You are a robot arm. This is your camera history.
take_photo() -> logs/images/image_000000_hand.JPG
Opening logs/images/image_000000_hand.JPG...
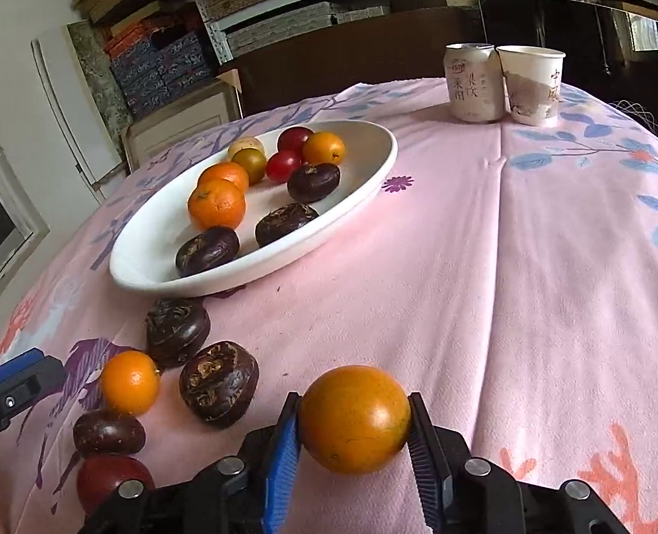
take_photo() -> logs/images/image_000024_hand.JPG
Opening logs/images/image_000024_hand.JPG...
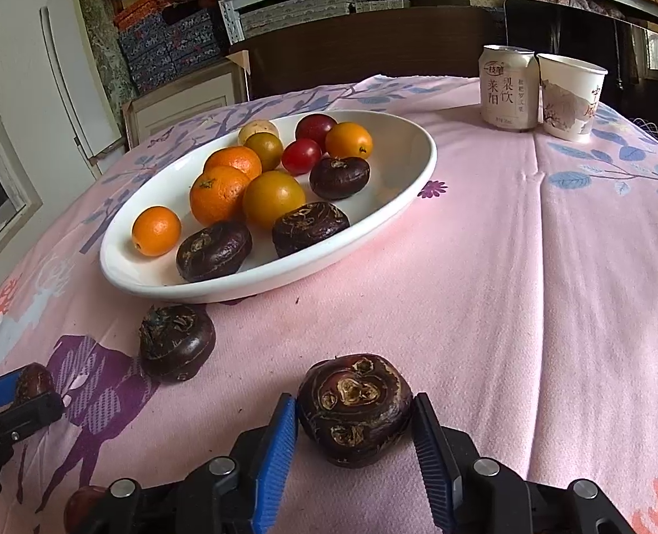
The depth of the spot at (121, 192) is 16 inches.
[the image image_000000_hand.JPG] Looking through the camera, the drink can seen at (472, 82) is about 12 inches away.
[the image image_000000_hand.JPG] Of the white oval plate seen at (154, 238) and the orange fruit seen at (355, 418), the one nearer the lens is the orange fruit.
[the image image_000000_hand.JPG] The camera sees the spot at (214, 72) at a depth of 47 inches.
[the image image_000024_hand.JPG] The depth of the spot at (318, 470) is 4 inches.
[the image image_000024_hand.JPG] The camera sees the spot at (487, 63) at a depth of 11 inches.
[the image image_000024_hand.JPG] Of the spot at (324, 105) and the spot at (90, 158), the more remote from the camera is the spot at (90, 158).
